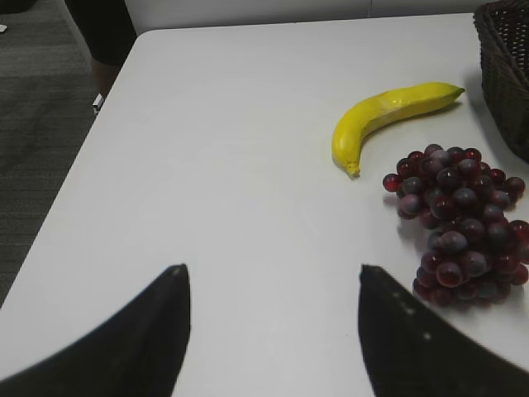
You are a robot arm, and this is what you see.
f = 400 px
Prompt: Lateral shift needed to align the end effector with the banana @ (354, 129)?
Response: Right 0.094 m.

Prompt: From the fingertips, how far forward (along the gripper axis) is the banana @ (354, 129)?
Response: 0.352 m.

